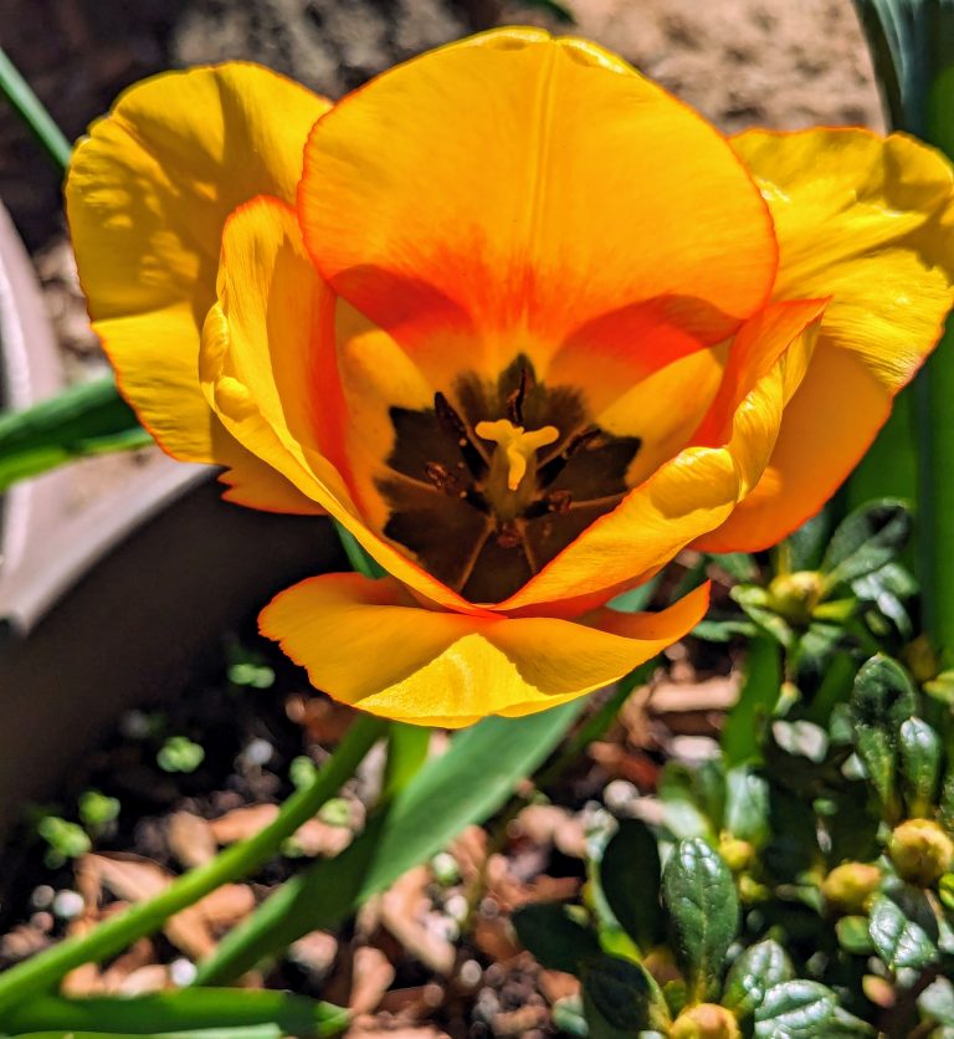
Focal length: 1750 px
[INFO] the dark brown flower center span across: 25 millimetres
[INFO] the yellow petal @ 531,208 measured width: 48 millimetres
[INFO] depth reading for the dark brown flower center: 214 millimetres
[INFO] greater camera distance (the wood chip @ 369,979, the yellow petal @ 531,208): the wood chip
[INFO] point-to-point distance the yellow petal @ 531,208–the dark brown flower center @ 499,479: 42 millimetres
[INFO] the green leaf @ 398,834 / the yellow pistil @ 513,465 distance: 63 millimetres
